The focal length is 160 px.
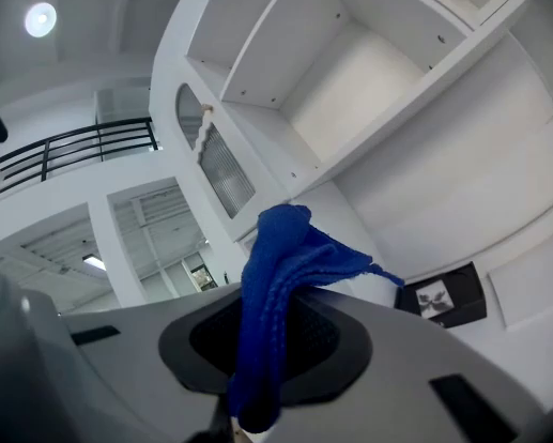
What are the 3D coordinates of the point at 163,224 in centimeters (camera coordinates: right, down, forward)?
(-199.4, 8.1, 250.6)

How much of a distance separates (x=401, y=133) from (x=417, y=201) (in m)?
0.19

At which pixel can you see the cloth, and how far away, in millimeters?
(279, 268), 93 millimeters

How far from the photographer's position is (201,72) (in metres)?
0.37

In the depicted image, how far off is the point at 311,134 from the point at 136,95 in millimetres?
3694

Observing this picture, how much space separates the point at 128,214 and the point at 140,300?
52.01 inches

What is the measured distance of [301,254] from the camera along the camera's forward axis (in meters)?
0.10

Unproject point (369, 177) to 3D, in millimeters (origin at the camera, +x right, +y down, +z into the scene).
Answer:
(275, -126, 430)

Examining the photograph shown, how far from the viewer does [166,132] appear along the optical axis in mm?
1347

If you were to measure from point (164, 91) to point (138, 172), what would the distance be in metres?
0.91

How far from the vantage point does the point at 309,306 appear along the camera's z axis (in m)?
0.08

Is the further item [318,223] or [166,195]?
[166,195]

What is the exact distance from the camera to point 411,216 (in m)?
0.39

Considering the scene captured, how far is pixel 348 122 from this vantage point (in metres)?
0.40

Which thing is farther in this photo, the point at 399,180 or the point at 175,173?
the point at 175,173

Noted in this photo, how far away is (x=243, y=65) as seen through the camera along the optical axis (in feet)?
0.93

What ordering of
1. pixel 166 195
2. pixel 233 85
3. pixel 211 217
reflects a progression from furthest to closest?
1. pixel 166 195
2. pixel 211 217
3. pixel 233 85

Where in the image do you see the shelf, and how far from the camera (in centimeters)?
[378,76], 29.4 centimeters

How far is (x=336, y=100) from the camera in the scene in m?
0.39
